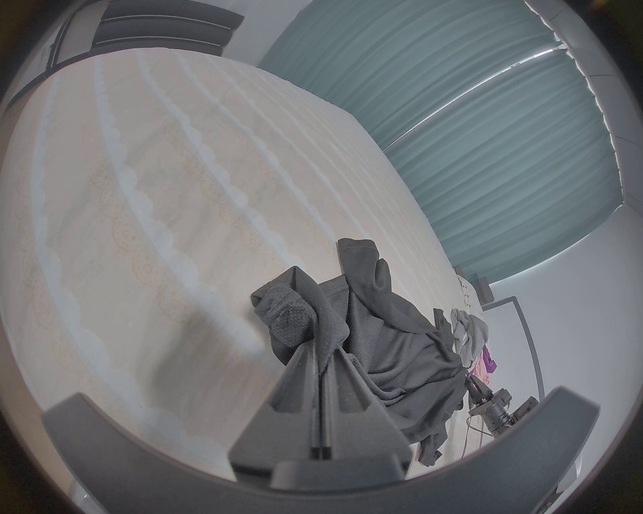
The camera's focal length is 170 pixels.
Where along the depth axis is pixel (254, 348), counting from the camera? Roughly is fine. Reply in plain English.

Pixel (254, 348) lies at roughly 0.11 m from the camera.

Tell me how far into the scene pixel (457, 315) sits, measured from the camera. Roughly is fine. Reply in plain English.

Pixel (457, 315) is at a depth of 0.55 m.

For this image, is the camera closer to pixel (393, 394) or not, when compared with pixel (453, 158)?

Yes.

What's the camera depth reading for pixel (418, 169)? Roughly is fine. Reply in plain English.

From the lens, pixel (418, 169) is about 1.24 m away.

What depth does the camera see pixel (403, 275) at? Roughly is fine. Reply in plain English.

The distance from the camera to pixel (403, 275) is 0.33 m.

